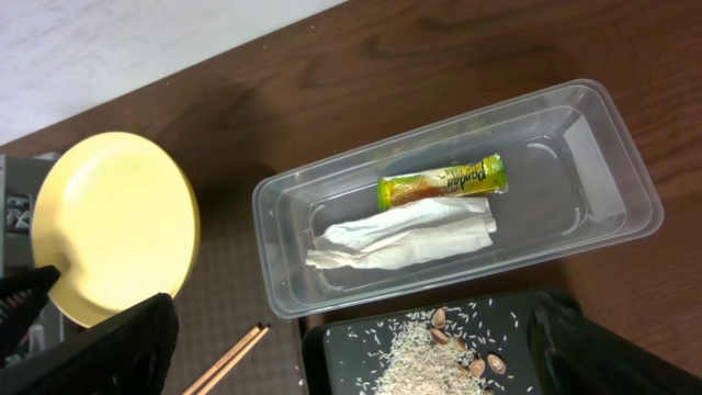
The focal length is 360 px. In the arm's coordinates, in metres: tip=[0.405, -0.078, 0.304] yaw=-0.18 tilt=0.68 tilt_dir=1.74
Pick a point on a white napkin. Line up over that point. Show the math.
White napkin: at (437, 228)
Spot straight below the gripper: (423, 283)
Gap right in the image ≈ 0.016 m
Gap up in the image ≈ 0.055 m
Image right, in the arm's axes = (cos(yaw), sin(yaw)) = (cos(-0.18), sin(-0.18)) = (0.984, -0.179)
Image up, in the arm's axes = (-sin(yaw), cos(yaw)) = (0.179, 0.984)
Move = gap right · image right + gap up · image up = 0.016 · (0.984, -0.179) + 0.055 · (0.179, 0.984) = (0.026, 0.051) m
New position = tip + move = (0.405, -0.078) + (0.026, 0.051) = (0.431, -0.027) m
Distance to move = √(0.026² + 0.051²) = 0.057 m
Lined up to begin with (within 0.02 m)? 0.057 ≥ 0.02, so no
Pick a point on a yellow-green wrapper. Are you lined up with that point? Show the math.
Yellow-green wrapper: at (478, 177)
Spot straight below the gripper: (423, 283)
Gap right in the image ≈ 0.060 m
Gap up in the image ≈ 0.106 m
Image right, in the arm's axes = (cos(yaw), sin(yaw)) = (cos(-0.18), sin(-0.18)) = (0.984, -0.179)
Image up, in the arm's axes = (-sin(yaw), cos(yaw)) = (0.179, 0.984)
Move = gap right · image right + gap up · image up = 0.060 · (0.984, -0.179) + 0.106 · (0.179, 0.984) = (0.078, 0.094) m
New position = tip + move = (0.405, -0.078) + (0.078, 0.094) = (0.483, 0.016) m
Distance to move = √(0.078² + 0.094²) = 0.122 m
Lined up (within 0.02 m)? 0.122 ≥ 0.02, so no
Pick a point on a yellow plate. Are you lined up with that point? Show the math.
Yellow plate: at (115, 224)
Spot straight below the gripper: (423, 283)
Gap right in the image ≈ -0.295 m
Gap up in the image ≈ 0.056 m
Image right, in the arm's axes = (cos(yaw), sin(yaw)) = (cos(-0.18), sin(-0.18)) = (0.984, -0.179)
Image up, in the arm's axes = (-sin(yaw), cos(yaw)) = (0.179, 0.984)
Move = gap right · image right + gap up · image up = -0.295 · (0.984, -0.179) + 0.056 · (0.179, 0.984) = (-0.280, 0.108) m
New position = tip + move = (0.405, -0.078) + (-0.280, 0.108) = (0.125, 0.030) m
Distance to move = √((-0.280)² + 0.108²) = 0.300 m
Lined up (within 0.02 m)? 0.300 ≥ 0.02, so no
